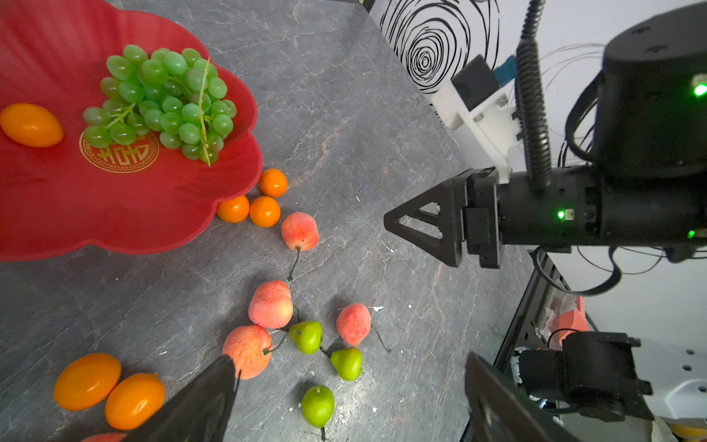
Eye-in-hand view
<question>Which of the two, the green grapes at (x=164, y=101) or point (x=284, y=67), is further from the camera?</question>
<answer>Point (x=284, y=67).</answer>
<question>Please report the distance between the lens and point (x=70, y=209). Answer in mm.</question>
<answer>209 mm.</answer>
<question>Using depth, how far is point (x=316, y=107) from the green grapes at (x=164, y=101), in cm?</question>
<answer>21.4 cm.</answer>
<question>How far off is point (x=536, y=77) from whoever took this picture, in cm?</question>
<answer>13.4 cm.</answer>
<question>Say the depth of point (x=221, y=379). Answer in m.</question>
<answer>0.085 m.</answer>
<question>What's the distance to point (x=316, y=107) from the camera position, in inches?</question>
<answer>15.8 in.</answer>
